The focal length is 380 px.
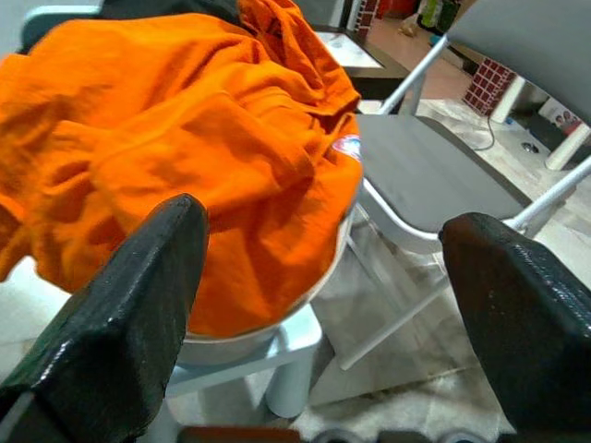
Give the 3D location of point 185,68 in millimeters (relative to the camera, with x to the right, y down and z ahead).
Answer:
(-95, -126, 310)

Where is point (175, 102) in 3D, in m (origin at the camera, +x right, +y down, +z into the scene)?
(-0.089, -0.085, 0.271)

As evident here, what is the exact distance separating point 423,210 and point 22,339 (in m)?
0.849

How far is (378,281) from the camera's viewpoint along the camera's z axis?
3.457 feet

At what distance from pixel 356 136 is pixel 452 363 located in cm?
76.4

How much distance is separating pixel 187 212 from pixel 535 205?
71.0 cm

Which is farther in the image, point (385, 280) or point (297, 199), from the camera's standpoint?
point (385, 280)

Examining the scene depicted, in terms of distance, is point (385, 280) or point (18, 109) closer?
point (18, 109)

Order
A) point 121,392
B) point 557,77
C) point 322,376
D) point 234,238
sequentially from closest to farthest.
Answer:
point 121,392
point 234,238
point 557,77
point 322,376

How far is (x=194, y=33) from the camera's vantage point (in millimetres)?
333

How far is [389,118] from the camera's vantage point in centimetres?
89.8

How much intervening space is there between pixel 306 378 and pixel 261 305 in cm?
52.0

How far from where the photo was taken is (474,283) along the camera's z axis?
8.6 cm

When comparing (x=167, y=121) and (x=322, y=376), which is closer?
(x=167, y=121)

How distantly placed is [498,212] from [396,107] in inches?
15.05

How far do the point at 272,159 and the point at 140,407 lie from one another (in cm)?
19.9

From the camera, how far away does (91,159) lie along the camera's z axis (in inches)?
9.46

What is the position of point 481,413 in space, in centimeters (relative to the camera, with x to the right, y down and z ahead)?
(42.3, 45.0, 85.6)

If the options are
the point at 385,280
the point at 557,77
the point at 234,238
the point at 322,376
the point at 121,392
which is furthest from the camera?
the point at 385,280

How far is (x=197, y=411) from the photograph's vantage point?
0.759 meters

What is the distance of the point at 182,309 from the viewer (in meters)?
0.082

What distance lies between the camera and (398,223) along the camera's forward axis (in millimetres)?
614

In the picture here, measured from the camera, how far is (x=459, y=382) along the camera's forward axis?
0.898m
